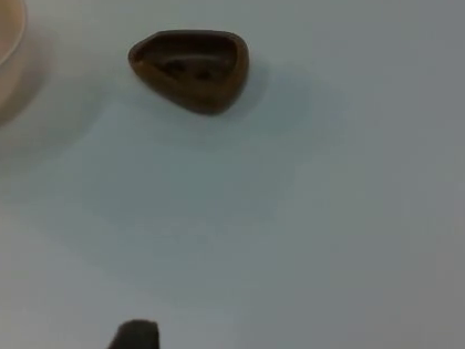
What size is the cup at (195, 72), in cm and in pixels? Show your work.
True size ≈ 8.6 cm
Endpoints: (135, 72), (248, 72)
Apparent size = 248 - 135 = 113 px
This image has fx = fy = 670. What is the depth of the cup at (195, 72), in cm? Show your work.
Distance from the camera = focal length · true size / apparent size = 670 · 8.6 / 113 = 51.0 cm
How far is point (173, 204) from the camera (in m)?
0.458
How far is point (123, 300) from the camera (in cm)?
41.6
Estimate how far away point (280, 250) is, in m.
0.432
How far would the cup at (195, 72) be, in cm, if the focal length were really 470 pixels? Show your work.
Distance from the camera = focal length · true size / apparent size = 470 · 8.6 / 113 = 35.8 cm
